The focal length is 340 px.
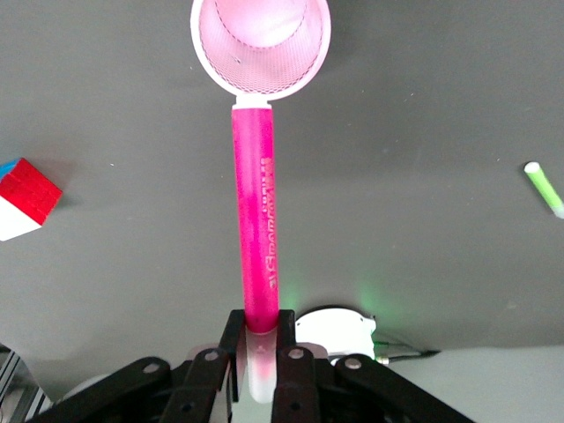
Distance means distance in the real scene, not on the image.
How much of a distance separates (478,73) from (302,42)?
0.194 m

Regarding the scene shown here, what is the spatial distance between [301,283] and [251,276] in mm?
463

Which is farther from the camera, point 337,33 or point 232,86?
point 337,33

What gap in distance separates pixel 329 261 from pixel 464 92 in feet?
0.997

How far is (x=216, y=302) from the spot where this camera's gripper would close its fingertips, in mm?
480

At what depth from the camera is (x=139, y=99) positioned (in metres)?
0.344

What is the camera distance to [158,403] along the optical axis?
0.352 feet

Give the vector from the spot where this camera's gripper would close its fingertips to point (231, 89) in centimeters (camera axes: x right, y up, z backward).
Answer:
(-2.8, 15.2, -7.9)

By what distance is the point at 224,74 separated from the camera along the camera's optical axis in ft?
0.802

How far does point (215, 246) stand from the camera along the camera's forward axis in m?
0.510

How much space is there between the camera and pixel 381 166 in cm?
42.0

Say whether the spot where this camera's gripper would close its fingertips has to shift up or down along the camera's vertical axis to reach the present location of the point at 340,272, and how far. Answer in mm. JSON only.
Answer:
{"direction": "down", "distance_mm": 34}

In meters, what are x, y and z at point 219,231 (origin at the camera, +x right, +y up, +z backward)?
(-0.092, -0.023, -0.487)

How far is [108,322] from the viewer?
0.653 m

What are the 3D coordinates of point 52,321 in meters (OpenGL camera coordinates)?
(-0.440, -0.200, -0.640)

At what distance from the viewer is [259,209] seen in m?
0.133

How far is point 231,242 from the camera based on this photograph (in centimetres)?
50.6

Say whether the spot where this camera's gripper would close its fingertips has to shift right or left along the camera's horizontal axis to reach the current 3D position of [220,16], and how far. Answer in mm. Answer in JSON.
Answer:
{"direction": "left", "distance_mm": 45}

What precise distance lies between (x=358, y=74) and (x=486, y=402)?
2.702 feet

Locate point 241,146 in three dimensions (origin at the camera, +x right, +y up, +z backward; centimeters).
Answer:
(-1.7, 2.6, -13.0)

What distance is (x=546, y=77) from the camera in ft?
1.145

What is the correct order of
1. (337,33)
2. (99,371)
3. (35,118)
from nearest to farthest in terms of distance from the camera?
(337,33) < (35,118) < (99,371)

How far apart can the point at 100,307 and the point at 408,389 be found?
2.119 ft

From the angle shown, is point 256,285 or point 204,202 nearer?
point 256,285

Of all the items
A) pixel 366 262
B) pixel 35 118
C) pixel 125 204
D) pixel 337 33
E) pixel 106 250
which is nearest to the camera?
pixel 337 33

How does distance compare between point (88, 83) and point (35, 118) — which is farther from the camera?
point (35, 118)

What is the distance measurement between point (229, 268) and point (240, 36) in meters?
0.351
